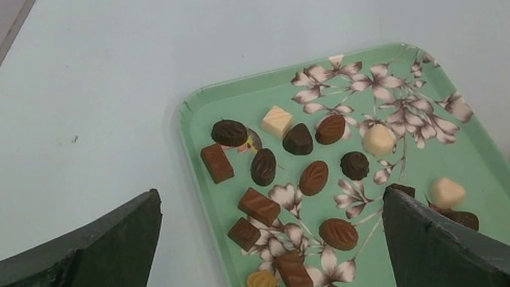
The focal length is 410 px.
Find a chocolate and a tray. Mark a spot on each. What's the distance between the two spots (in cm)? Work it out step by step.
Chocolate: pixel (213, 156), depth ≈ 38.5 cm
Tray: pixel (393, 85), depth ≈ 46.8 cm
Gap in the image plane ≈ 21.1 cm
Depth gap = 46.8 - 38.5 = 8.3 cm
Total distance = √(gap in the image plane² + depth gap²) = √(21.1² + 8.3²) = 22.7 cm
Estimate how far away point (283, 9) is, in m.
0.516
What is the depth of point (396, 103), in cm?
45.5
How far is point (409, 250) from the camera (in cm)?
12.0
